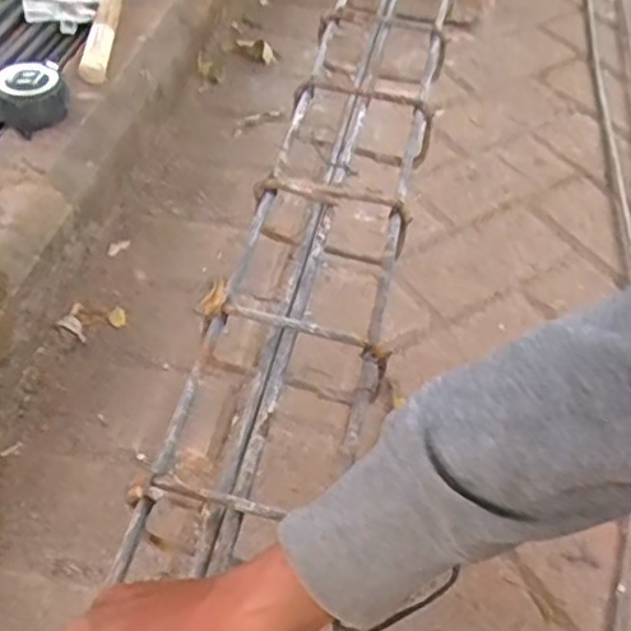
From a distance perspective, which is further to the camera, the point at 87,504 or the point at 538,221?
the point at 538,221

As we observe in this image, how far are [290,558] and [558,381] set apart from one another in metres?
0.139

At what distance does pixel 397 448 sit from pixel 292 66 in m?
0.817

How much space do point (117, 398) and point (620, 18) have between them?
962mm

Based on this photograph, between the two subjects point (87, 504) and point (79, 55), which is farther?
point (79, 55)

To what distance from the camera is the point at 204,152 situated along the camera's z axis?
36.42 inches

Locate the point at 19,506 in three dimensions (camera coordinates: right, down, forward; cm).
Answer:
(-24.9, 16.1, 62.1)

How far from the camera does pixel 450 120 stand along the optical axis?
0.965 metres

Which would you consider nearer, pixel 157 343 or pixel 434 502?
pixel 434 502

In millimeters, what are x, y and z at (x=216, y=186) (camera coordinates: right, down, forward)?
(-120, -155, 883)

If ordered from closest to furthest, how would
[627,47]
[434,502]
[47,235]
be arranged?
[434,502]
[47,235]
[627,47]

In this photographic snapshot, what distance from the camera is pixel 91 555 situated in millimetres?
598

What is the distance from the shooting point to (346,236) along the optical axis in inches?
33.33

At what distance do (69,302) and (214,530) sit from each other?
0.388 m

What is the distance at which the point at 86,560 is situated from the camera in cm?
59.6

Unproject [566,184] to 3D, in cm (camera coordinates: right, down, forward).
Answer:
(31.3, -16.3, 90.0)

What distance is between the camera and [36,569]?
1.932 feet

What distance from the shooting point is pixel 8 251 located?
66.4cm

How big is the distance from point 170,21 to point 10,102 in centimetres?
27.9

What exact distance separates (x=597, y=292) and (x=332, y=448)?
34.3cm

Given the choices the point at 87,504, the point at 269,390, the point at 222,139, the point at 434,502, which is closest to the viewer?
the point at 434,502

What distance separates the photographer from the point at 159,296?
30.54 inches

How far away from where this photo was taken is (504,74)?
104.2 centimetres
